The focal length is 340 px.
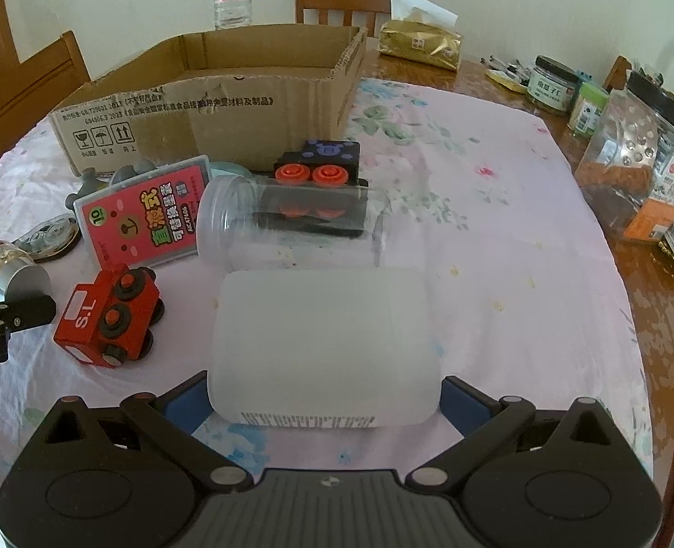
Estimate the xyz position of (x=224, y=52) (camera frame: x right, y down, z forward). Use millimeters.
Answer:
(-148, -301, 369)

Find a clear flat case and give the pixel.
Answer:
(144, 213)

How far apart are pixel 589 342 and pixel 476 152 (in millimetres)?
197

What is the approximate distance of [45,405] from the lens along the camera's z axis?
0.127m

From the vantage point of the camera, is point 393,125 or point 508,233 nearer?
point 508,233

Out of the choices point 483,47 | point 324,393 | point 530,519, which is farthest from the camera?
point 483,47

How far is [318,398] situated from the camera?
110 millimetres

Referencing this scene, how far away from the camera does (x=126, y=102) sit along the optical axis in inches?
7.53

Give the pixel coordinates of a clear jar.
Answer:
(285, 217)

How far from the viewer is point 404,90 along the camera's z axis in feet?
1.208

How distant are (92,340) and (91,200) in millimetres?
87

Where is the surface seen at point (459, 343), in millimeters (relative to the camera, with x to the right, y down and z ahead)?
(63, 35, 165)

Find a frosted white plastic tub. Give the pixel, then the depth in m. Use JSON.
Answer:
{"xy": [322, 346], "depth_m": 0.116}

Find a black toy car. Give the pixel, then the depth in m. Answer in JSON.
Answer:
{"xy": [322, 171], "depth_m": 0.185}

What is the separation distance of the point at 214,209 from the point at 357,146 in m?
0.101

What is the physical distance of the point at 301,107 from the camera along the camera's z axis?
19.5 cm

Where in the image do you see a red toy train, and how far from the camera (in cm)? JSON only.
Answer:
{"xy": [108, 318], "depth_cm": 13.1}

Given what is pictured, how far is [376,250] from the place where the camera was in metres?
0.197

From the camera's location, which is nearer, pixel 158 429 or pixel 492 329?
pixel 158 429

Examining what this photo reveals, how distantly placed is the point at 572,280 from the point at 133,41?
1779 mm

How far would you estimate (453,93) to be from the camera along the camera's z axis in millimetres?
381

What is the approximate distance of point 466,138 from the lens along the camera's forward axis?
30.0cm
